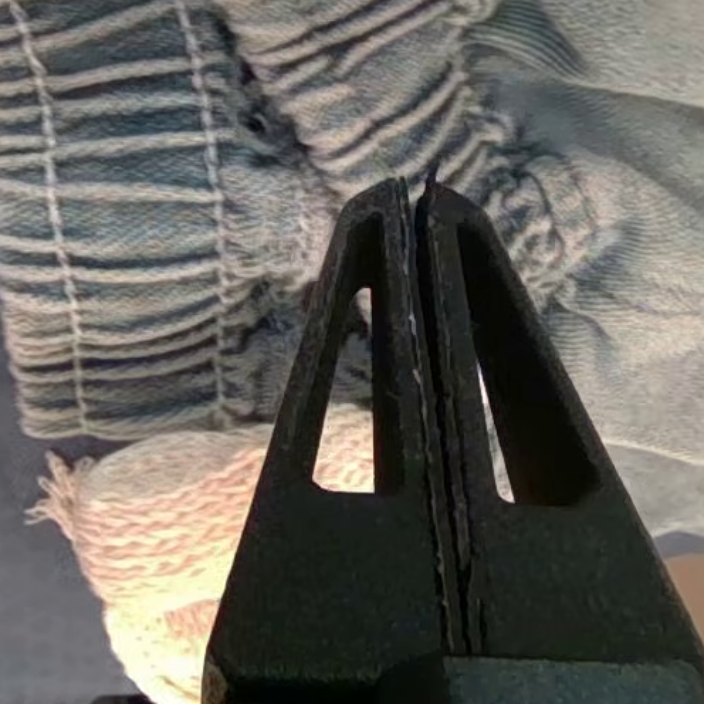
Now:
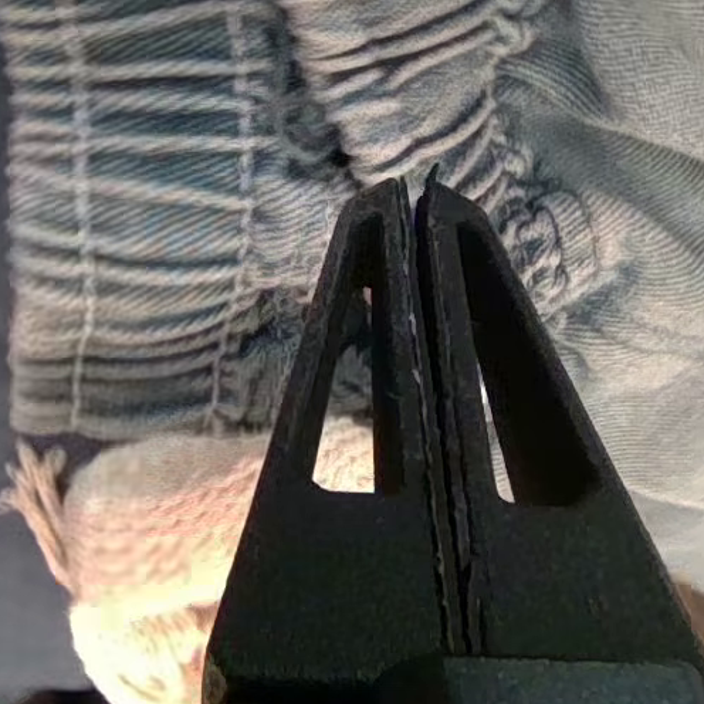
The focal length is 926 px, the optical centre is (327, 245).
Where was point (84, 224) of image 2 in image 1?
[59, 229]
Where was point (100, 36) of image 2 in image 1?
[58, 46]
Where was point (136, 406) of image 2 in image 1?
[142, 406]
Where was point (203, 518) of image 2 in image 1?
[206, 509]
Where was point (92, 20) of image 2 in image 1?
[50, 31]
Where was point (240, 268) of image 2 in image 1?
[221, 261]
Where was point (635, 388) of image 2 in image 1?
[660, 353]
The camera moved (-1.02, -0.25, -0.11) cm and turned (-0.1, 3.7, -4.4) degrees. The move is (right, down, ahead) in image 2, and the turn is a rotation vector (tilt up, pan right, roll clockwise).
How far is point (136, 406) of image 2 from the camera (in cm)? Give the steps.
In image 1: (142, 406)
Lens distortion: small
Without the rotation = (142, 406) rotated by (0.1, -3.7, 4.4) degrees = (67, 390)
Shift in x = 67 - 136 = -69 px
Pixels from centre = 67 - 327 = -260 px
Depth = (focal length * move right - pixels from centre * move ahead) / shift = (926 * (-1.02) - (-260) * (-0.11)) / (-69) = (-944.52 - 28.6) / (-69) = -973.12 / (-69) = 14.1 cm
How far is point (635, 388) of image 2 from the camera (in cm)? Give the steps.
In image 1: (660, 353)
Lens distortion: small
Without the rotation = (660, 353) rotated by (0.1, -3.7, 4.4) degrees = (585, 372)
Shift in x = 585 - 635 = -50 px
Pixels from centre = 585 - 327 = 258 px
Depth = (focal length * move right - pixels from centre * move ahead) / shift = (926 * (-1.02) - 258 * (-0.11)) / (-50) = (-944.52 - (-28.38)) / (-50) = -916.14 / (-50) = 18.3 cm
